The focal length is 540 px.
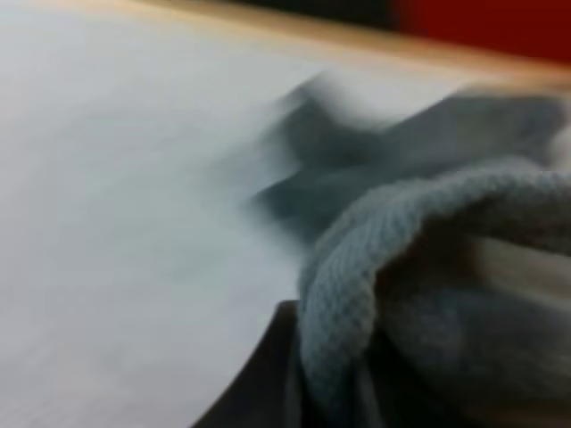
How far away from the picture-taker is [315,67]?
52.5 centimetres

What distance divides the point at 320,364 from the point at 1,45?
1.862ft

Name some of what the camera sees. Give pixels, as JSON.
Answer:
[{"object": "held towel", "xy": [419, 268]}]

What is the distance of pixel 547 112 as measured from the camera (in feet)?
1.511

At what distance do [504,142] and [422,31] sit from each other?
1.629ft

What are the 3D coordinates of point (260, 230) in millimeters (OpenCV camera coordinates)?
(-24, 6, 418)

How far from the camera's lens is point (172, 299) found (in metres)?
0.386

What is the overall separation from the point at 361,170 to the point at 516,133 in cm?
13.5

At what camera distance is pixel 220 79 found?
0.513 meters

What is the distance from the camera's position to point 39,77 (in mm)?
512

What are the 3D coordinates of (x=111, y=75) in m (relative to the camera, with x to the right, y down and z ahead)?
(-0.170, -0.139, 0.515)

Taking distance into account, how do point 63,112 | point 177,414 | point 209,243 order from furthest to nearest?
point 63,112
point 209,243
point 177,414

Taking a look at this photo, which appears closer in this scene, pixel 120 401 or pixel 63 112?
pixel 120 401

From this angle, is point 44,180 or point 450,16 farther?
point 450,16

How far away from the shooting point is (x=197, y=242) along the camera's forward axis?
412 mm

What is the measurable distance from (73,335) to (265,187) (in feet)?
0.586

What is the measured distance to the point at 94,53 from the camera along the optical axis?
0.532 meters

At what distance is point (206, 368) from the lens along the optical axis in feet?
1.175
